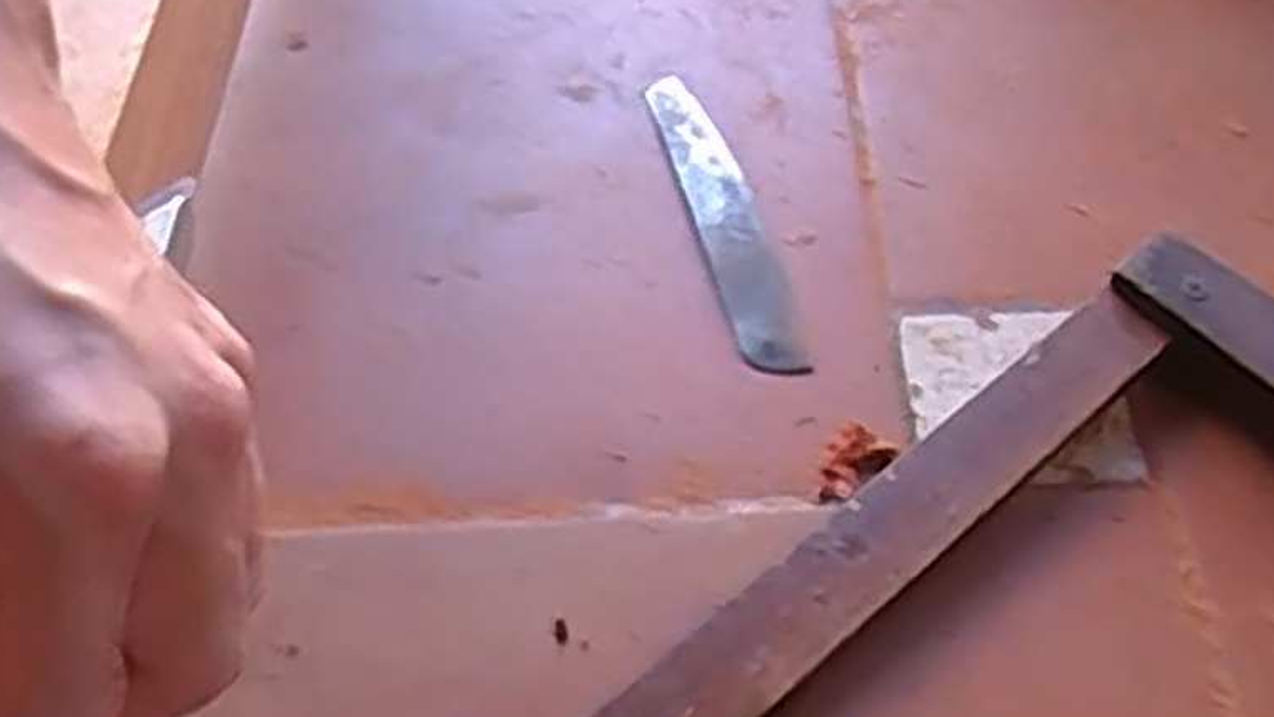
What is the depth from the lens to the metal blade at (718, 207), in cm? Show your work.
Edge pixels: (674, 75), (784, 375)
Physical size across the view ≈ 11.2 cm
Size in the image = √((784 − 674)² + (375 − 75)²) = 320 px
Focal length ≈ 1340 px
Distance = focal length × physical size ÷ size in the image = 1340 × 11.2 ÷ 320 = 46.9 cm
